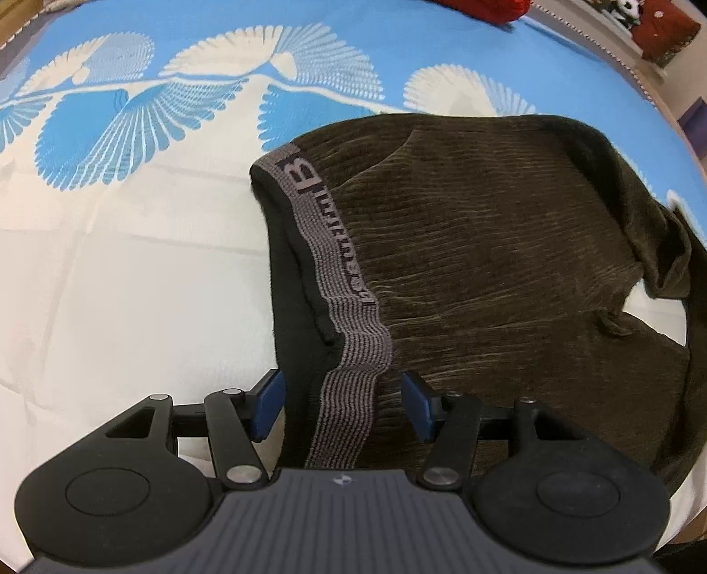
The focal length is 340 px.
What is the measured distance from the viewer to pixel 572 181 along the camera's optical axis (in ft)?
1.160

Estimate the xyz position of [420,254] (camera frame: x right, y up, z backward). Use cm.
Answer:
(5.3, 2.6, -26.0)

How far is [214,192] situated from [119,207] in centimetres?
9.1

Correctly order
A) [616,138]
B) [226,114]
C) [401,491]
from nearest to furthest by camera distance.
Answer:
[401,491]
[226,114]
[616,138]

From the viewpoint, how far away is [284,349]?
8.67 inches

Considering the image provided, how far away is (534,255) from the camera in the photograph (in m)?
0.288

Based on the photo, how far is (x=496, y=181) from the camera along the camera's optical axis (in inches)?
12.42

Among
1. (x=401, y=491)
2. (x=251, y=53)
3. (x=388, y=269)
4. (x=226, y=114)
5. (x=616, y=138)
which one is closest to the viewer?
(x=401, y=491)

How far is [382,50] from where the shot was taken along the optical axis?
392 millimetres

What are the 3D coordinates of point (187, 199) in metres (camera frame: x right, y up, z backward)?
(-0.140, 0.075, -0.255)

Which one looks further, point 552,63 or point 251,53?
point 552,63

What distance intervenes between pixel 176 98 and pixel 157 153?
0.279 ft

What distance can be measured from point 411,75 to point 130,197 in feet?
1.200

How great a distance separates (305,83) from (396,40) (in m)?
0.205

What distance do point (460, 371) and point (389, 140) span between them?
213 millimetres

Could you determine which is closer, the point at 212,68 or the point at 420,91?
the point at 212,68

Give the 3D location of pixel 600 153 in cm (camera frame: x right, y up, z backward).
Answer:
(32.7, 18.0, -33.2)

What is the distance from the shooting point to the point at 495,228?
28.7 cm

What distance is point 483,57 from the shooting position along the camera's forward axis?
455 millimetres

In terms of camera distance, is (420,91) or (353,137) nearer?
(353,137)

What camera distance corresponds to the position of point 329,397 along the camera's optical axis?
0.201 meters

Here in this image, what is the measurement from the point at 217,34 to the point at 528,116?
0.446 metres

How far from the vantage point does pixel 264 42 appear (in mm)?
352
